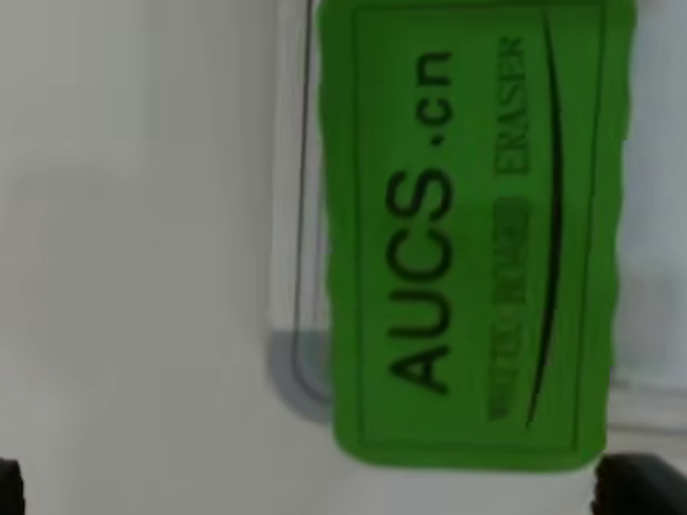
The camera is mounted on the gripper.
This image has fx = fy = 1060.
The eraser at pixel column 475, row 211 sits 209 millimeters from the camera.
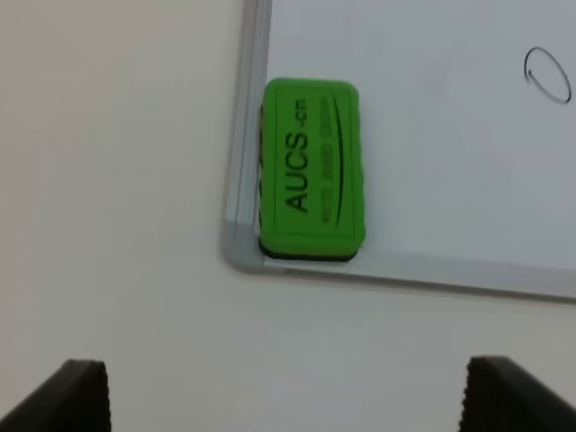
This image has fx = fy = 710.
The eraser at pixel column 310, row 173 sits 403 millimeters from the camera.
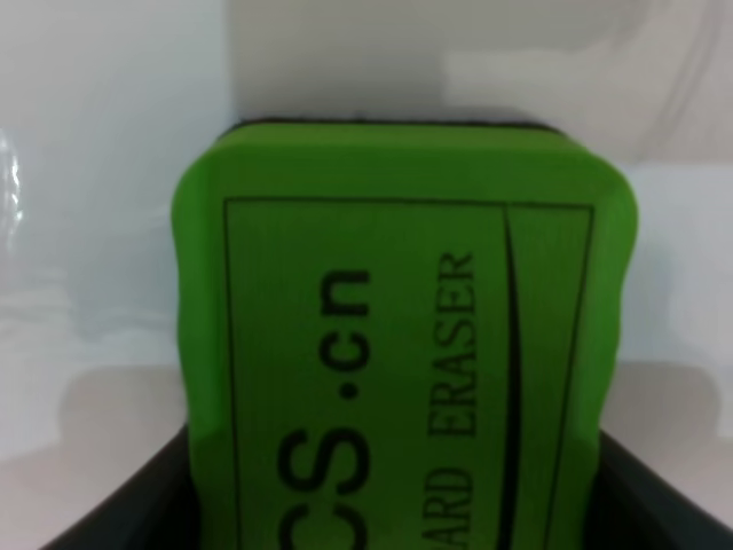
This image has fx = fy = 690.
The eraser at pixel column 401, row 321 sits 86 millimeters from the camera.
